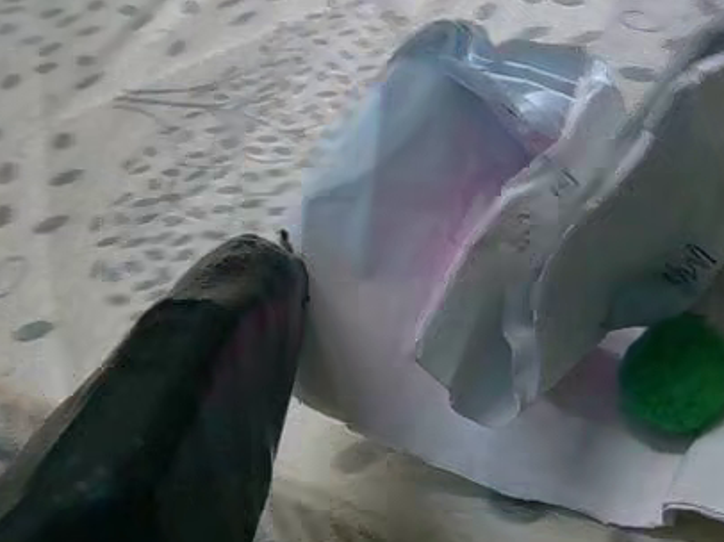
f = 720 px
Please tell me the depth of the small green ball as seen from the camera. ~99 millimeters.
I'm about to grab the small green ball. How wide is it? ~17 millimeters.
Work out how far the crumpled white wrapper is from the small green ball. ~40 millimeters.
